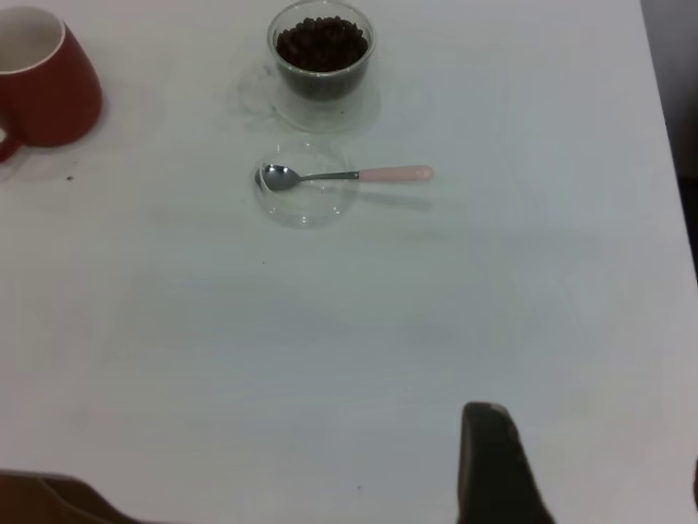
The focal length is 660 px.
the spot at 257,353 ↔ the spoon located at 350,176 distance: 17.5 centimetres
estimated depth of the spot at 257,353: 49.0 centimetres
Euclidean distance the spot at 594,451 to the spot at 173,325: 31.3 centimetres
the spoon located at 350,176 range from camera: 56.6 centimetres
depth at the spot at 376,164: 57.3 centimetres
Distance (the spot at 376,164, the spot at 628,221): 21.2 centimetres
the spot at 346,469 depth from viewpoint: 45.0 centimetres
